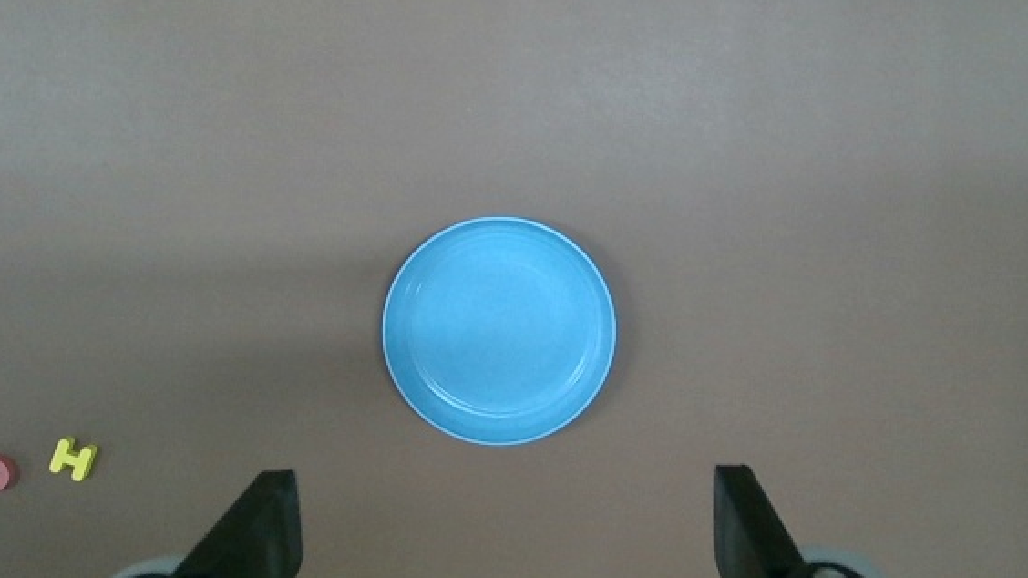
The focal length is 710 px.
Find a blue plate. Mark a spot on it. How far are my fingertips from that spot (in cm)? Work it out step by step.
Where the fingertips would meet: at (508, 476), depth ≈ 16.4 cm
Blue plate: at (498, 330), depth ≈ 61.5 cm
Ahead = object depth - fingertip depth = 61.5 - 16.4 = 45.1 cm
Right of the fingertips ≈ -3.8 cm
Down from the fingertips ≈ 3.7 cm
Straight-line distance = √(ahead² + right² + down²) = √(45.1² + (-3.8)² + 3.7²) = 45.4 cm
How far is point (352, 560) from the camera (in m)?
0.636
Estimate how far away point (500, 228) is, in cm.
60.1
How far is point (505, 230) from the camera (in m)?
0.603
